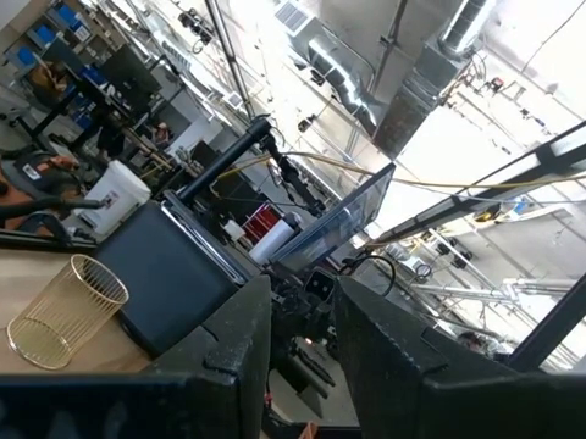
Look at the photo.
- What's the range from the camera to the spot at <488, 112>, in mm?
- 2837 mm
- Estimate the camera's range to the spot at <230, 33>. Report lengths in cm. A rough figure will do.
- 431 cm
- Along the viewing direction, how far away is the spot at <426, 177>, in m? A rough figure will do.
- 3.96 m
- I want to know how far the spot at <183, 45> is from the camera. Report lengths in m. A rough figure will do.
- 4.54 m
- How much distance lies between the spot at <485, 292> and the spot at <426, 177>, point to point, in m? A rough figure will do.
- 1.38 m
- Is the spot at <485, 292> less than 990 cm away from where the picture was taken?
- Yes
